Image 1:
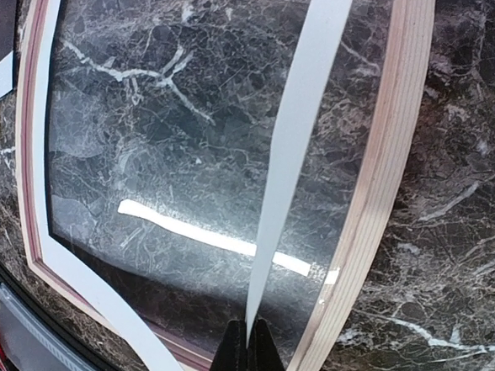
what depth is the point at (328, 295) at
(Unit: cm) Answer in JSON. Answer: {"value_cm": 16.0}
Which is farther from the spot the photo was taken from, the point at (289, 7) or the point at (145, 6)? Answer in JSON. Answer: {"value": "point at (145, 6)"}
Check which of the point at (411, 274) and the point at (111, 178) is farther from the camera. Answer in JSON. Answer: {"value": "point at (111, 178)"}
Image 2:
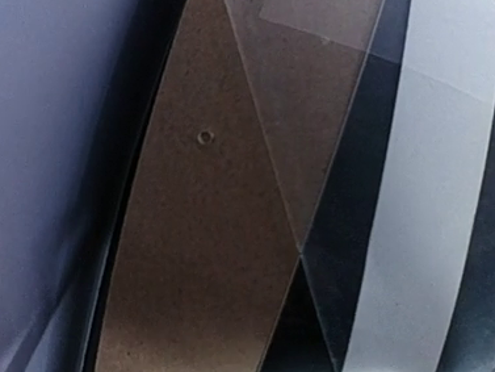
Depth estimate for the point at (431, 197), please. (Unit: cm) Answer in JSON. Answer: {"value_cm": 9.8}
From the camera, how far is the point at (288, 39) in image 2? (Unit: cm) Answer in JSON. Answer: {"value_cm": 9.6}
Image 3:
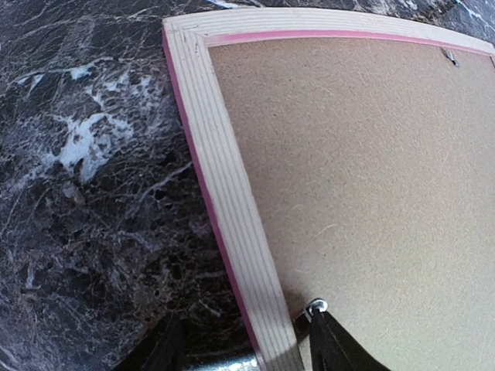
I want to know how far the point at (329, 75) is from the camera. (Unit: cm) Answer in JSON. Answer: {"value_cm": 11.7}
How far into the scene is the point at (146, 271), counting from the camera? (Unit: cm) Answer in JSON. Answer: {"value_cm": 9.6}
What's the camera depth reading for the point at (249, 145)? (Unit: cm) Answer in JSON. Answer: {"value_cm": 10.3}
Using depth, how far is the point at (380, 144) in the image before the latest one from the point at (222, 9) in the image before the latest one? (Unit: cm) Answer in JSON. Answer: {"value_cm": 4.7}
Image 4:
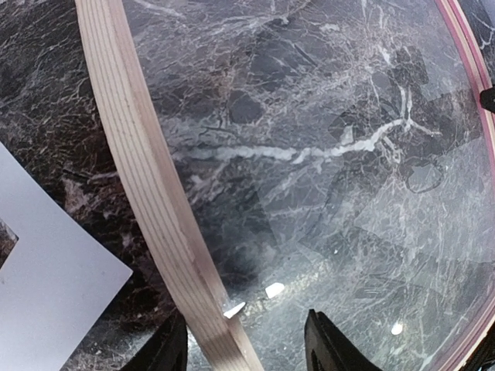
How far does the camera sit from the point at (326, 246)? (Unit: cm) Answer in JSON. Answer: {"value_cm": 13.1}
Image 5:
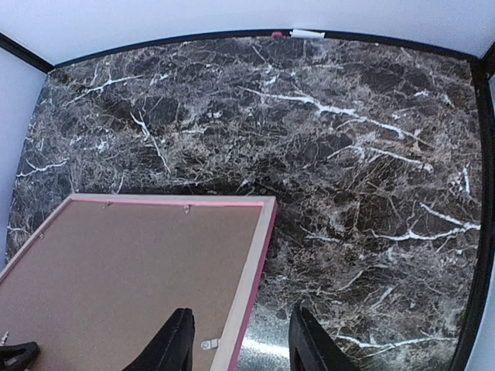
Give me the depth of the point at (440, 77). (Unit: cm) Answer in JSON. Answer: {"value_cm": 33.3}
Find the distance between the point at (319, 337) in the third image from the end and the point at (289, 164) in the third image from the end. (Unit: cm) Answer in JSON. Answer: {"value_cm": 6.8}
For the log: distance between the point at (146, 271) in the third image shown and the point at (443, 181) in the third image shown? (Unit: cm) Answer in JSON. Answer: {"value_cm": 16.5}
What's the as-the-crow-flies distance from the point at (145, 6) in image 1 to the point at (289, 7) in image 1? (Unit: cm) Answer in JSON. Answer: {"value_cm": 10.4}
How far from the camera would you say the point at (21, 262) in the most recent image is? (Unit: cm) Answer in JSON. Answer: {"value_cm": 34.0}
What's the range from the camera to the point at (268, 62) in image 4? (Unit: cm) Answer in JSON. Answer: {"value_cm": 12.2}
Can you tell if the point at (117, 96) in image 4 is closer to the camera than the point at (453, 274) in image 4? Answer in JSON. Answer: {"value": true}
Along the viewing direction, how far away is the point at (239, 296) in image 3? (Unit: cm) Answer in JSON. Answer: {"value_cm": 8.7}
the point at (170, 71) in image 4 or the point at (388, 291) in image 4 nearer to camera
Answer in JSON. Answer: {"value": "point at (170, 71) in image 4"}
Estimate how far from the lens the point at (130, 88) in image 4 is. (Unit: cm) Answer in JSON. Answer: {"value_cm": 9.3}
